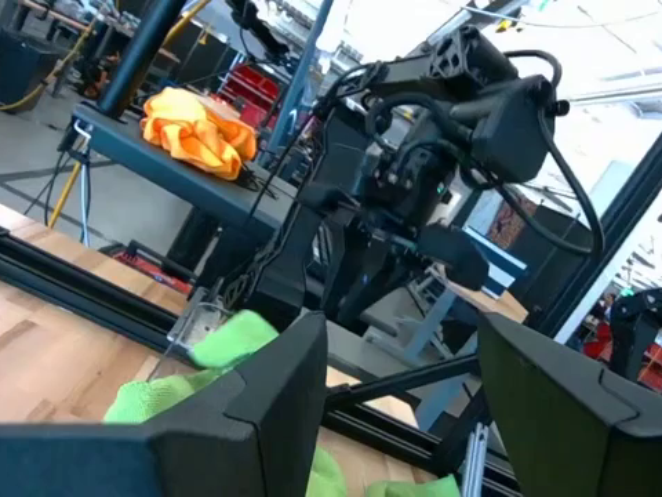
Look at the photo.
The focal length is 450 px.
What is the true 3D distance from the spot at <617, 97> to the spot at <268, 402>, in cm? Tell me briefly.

Going straight from the spot at <617, 97> to the spot at <268, 402> covers 457.7 cm.

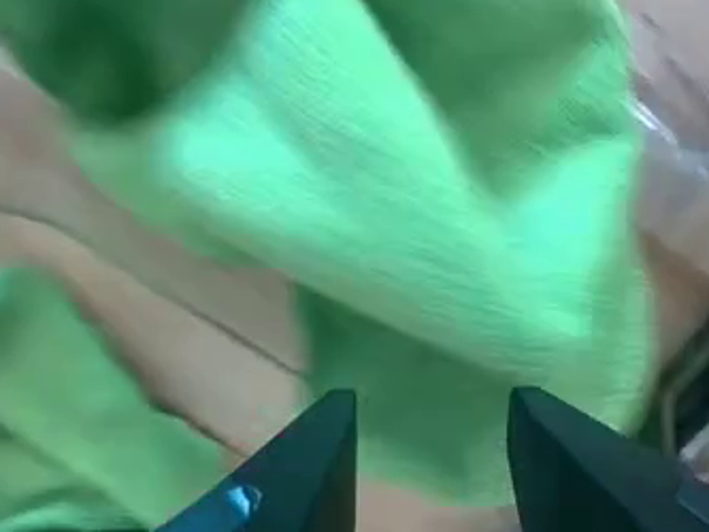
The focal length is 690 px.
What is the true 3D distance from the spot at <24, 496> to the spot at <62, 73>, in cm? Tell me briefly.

Going straight from the spot at <24, 496> to the spot at <62, 73> covers 16.8 cm.

